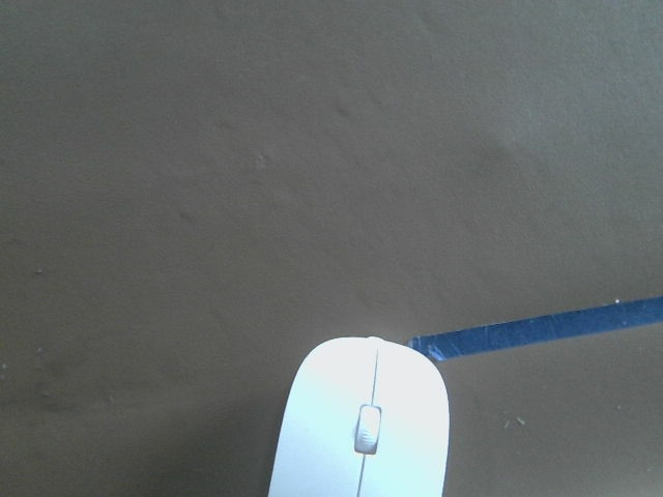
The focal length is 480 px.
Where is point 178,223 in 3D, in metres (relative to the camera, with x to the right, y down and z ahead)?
(-0.055, -0.010, 0.174)

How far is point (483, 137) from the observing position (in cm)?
17.5

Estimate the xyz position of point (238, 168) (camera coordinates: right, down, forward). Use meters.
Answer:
(-0.034, -0.030, 0.174)

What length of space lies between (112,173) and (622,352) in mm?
200

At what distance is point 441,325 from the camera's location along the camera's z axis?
179 mm

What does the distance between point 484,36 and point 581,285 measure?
3.86 inches

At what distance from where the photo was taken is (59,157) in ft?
0.56

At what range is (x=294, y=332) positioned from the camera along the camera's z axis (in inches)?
7.01

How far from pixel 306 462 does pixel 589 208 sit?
135mm

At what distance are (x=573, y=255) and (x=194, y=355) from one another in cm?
14.5

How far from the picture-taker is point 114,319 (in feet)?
0.58

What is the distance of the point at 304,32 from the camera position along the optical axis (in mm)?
171

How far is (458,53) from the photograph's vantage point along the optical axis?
0.17 meters

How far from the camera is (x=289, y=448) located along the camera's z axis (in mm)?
155

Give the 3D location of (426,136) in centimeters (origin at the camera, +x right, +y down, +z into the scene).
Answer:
(3.4, -4.2, 17.5)

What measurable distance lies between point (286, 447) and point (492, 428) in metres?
0.08

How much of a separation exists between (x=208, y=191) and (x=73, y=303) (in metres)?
0.06

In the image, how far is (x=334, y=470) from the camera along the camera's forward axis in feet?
0.51
